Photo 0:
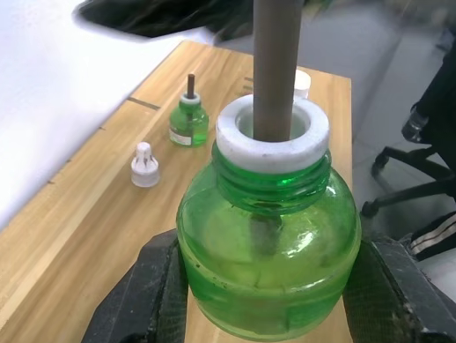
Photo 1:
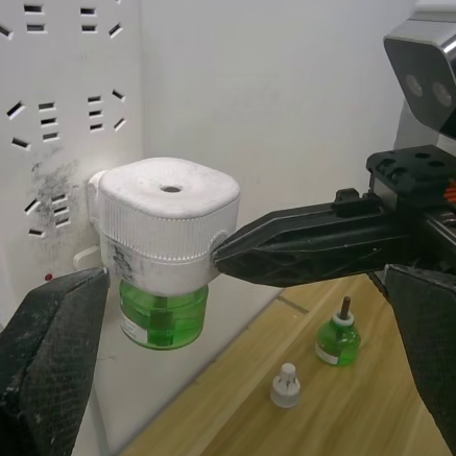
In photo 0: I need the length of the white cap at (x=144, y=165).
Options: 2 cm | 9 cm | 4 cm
4 cm
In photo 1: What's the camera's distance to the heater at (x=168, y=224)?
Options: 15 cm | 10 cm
15 cm
